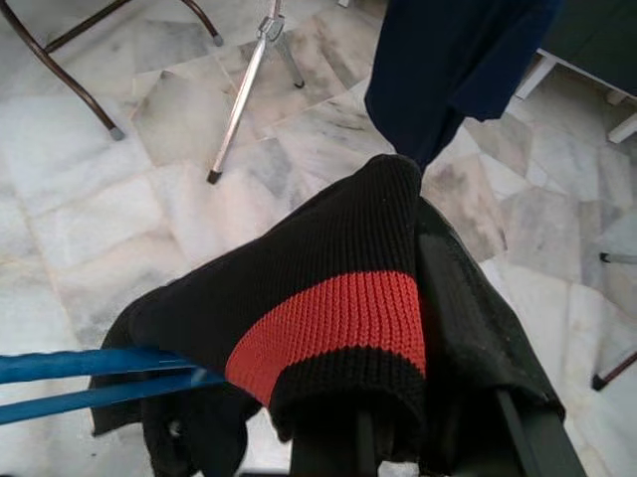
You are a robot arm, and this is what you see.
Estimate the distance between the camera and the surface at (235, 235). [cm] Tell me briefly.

Roughly 97.4 cm.

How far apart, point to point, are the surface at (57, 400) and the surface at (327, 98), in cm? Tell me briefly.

approx 119.2 cm

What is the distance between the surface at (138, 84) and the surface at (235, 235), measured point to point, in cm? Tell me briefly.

52.7 cm or so.

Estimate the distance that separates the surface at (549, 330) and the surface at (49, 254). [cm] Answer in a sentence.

It comes to 122.2 cm.

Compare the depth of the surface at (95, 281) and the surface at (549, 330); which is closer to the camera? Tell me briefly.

Closer: the surface at (95, 281)

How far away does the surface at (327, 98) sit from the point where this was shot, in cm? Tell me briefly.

Approximately 126.5 cm.

